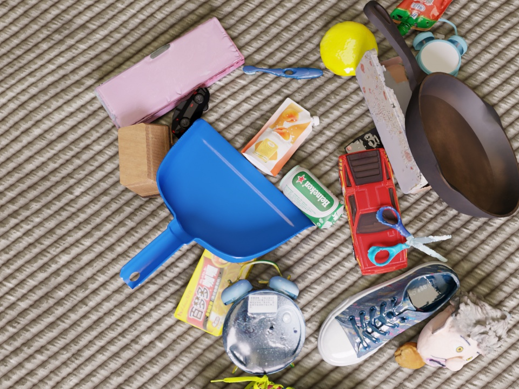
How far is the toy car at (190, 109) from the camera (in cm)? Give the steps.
Endpoints: (171, 129), (209, 91)
Real size ~ 8.5 cm
Apparent size = sqrt((209 - 171)**2 + (129 - 91)**2) = 54 px
Focal length ~ 500 px
Depth = focal length * real size / apparent size = 500 * 8.5 / 54 = 78.7 cm
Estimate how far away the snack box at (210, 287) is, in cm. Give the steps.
Endpoints: (244, 262), (211, 334)
Real size ~ 12.0 cm
Apparent size = sqrt((244 - 211)**2 + (334 - 262)**2) = 79 px
Depth = focal length * real size / apparent size = 500 * 12.0 / 79 = 75.9 cm
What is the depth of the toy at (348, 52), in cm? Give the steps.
Endpoints: (365, 26), (326, 68)
Real size ~ 9.3 cm
Apparent size = sqrt((365 - 326)**2 + (68 - 26)**2) = 57 px
Depth = focal length * real size / apparent size = 500 * 9.3 / 57 = 81.6 cm
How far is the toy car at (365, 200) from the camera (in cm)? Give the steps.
Endpoints: (361, 151), (384, 273)
Real size ~ 18.9 cm
Apparent size = sqrt((384 - 361)**2 + (273 - 151)**2) = 124 px
Depth = focal length * real size / apparent size = 500 * 18.9 / 124 = 76.2 cm
